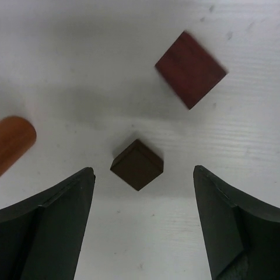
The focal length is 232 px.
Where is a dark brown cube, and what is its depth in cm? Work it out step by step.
Pixel: (137, 165)
Edge pixels: (121, 152), (153, 179)
Apparent span = √((153 − 121)² + (179 − 152)²) = 42 px
Actual span ≈ 3.2 cm
Depth = focal length × actual span ÷ apparent span = 232 × 3.2 ÷ 42 = 17.7 cm
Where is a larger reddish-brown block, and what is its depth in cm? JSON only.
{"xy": [191, 69], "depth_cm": 13.5}
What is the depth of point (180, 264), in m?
0.249
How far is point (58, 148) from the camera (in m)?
0.186
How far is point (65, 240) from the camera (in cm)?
9.9
